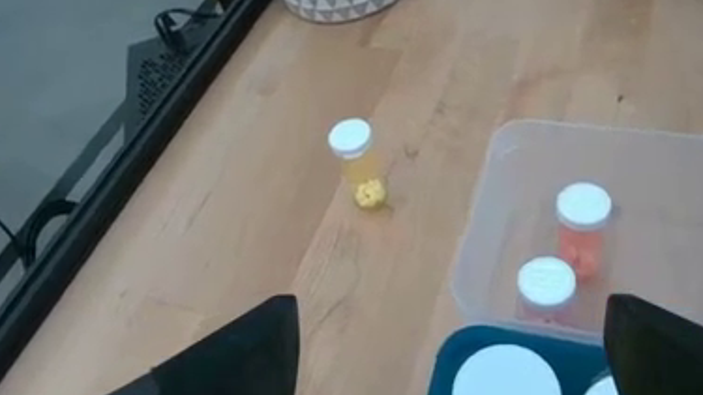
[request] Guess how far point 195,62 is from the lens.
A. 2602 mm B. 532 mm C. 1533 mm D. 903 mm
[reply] B
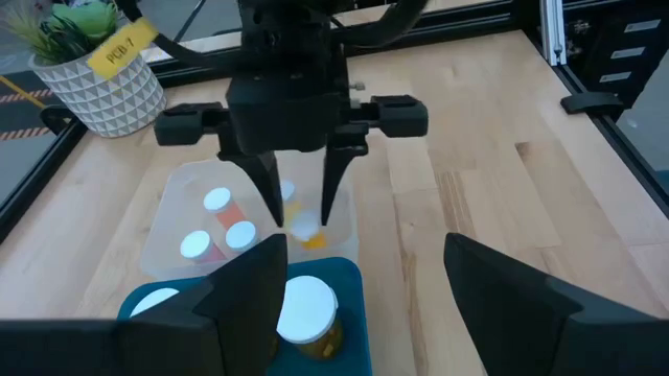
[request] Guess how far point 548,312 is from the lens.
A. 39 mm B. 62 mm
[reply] B
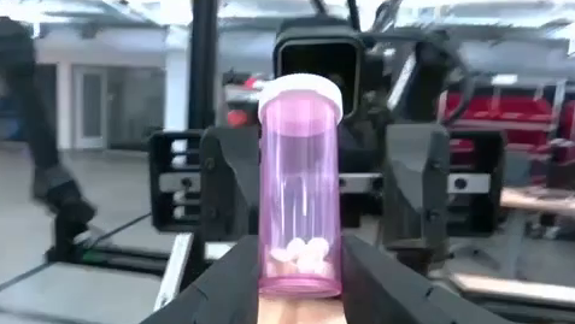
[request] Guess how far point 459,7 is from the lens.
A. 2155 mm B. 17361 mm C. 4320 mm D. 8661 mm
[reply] C
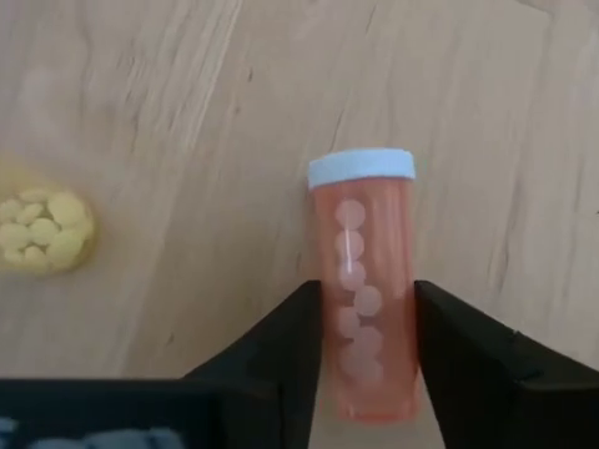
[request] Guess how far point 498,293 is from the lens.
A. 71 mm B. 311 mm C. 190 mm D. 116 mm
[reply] D
